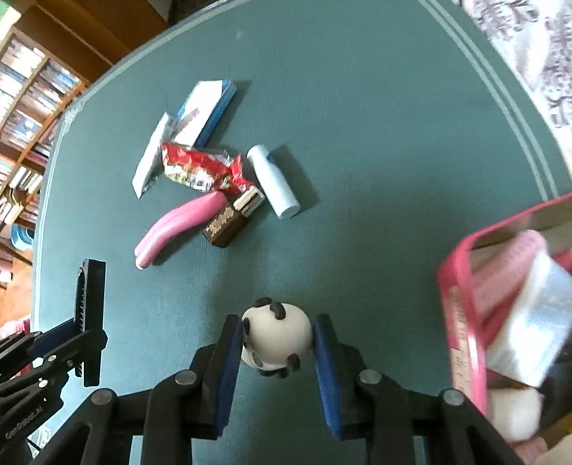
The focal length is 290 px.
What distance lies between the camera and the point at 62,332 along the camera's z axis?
6.46 inches

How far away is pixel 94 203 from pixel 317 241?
32.3 centimetres

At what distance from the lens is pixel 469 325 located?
0.116 m

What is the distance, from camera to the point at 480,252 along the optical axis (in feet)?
0.476

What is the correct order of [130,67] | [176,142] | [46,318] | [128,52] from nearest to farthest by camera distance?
[176,142], [46,318], [130,67], [128,52]

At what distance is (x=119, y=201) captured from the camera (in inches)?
12.39

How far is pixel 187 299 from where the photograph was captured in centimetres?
24.4

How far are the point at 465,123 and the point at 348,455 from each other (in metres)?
0.286

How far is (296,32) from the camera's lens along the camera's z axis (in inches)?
11.39

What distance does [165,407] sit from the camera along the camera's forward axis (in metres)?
0.060

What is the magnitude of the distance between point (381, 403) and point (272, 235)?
0.581 feet

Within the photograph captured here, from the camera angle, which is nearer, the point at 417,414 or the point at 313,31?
the point at 417,414

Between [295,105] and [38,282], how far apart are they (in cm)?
51.2

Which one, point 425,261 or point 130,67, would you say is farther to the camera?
point 130,67

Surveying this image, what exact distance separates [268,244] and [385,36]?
26.1cm

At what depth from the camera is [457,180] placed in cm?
19.2

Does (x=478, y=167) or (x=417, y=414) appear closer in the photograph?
(x=417, y=414)

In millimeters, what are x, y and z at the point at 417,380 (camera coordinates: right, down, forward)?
(94, 102, 166)

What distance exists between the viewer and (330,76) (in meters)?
0.255

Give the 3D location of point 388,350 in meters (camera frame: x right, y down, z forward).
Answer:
(0.073, 0.082, 0.180)

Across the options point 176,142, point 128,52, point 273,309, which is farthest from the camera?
point 128,52

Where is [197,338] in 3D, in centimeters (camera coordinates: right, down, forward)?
(-7.8, 9.3, 23.1)

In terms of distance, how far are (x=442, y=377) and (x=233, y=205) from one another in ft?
0.693
